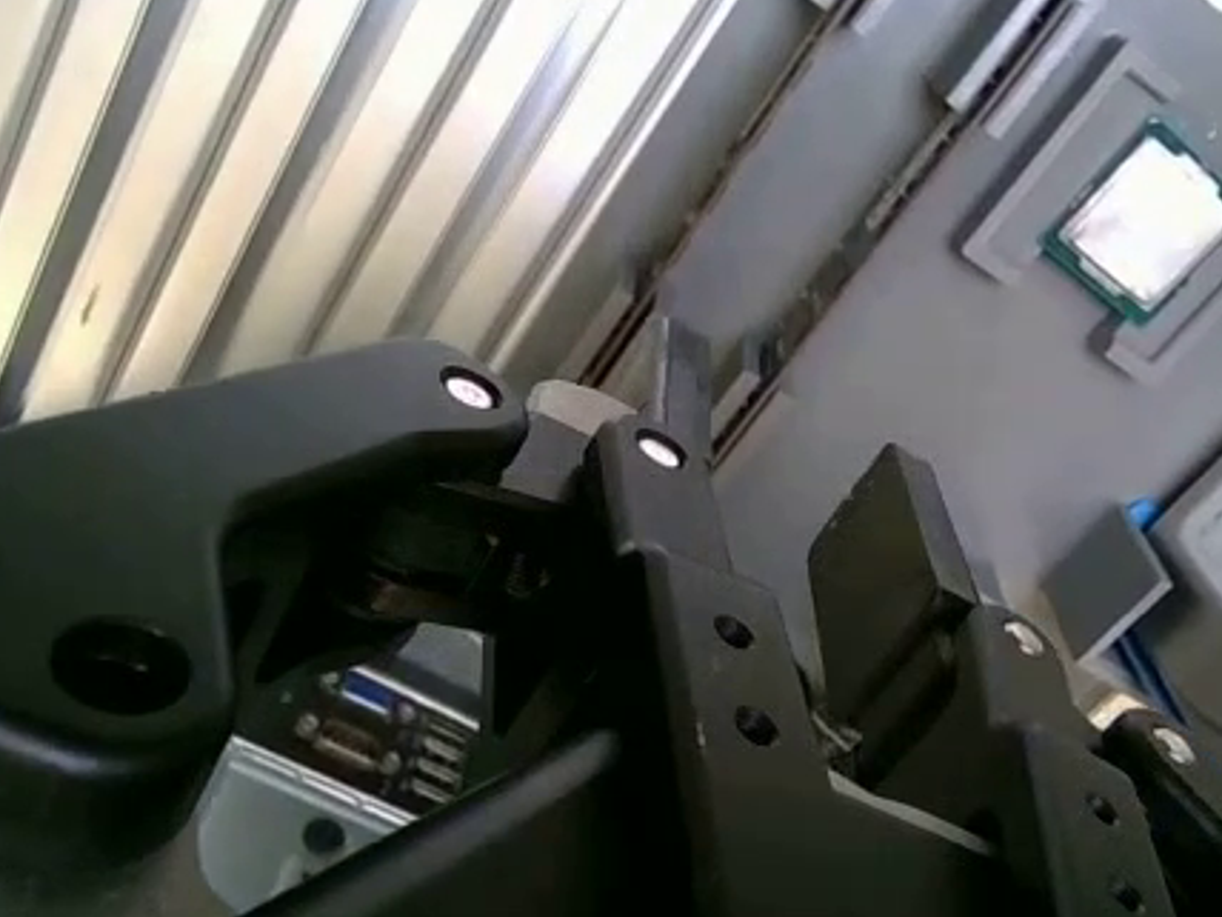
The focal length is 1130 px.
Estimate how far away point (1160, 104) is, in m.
0.253
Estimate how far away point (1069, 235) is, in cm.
26.5
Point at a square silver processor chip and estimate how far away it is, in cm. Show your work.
Position in the image: (1140, 232)
Edges: (1089, 283), (1202, 166)
Size in the image = √((1202 − 1089)² + (283 − 166)²) = 163 px
True size ≈ 3.6 cm
Distance from the camera = focal length × true size ÷ size in the image = 1130 × 3.6 ÷ 163 = 25.0 cm
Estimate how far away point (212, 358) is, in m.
0.295
